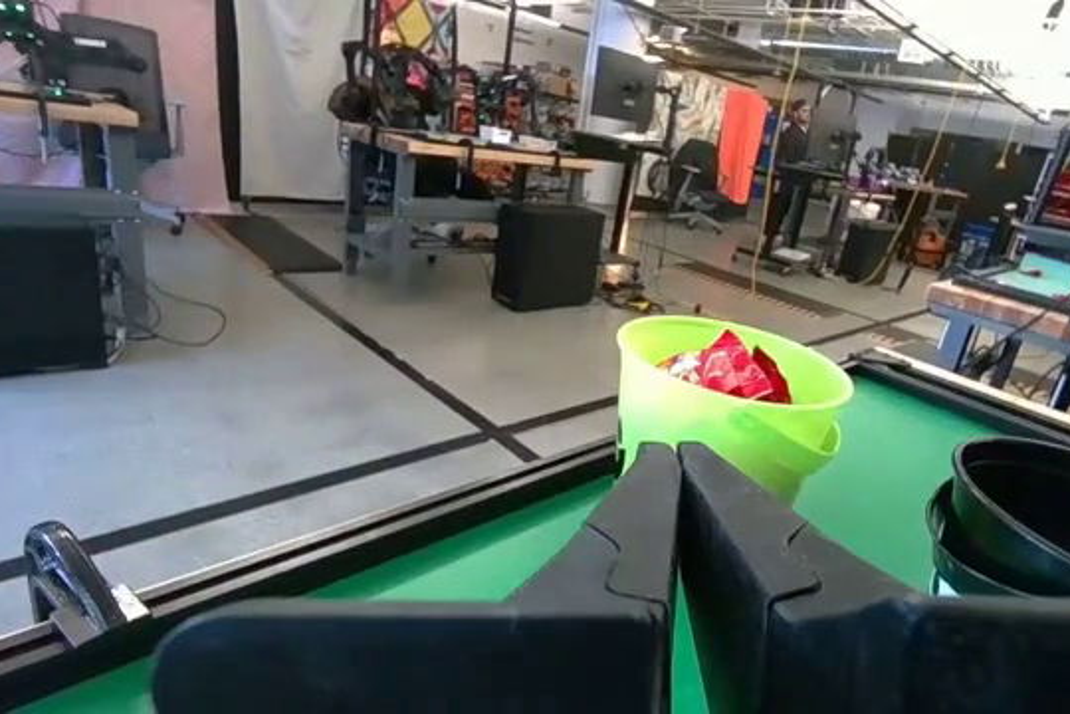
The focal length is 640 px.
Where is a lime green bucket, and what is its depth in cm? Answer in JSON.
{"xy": [773, 439], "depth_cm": 33.3}
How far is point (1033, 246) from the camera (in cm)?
262.1
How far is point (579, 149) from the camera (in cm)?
409.8
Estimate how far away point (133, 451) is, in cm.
182.4
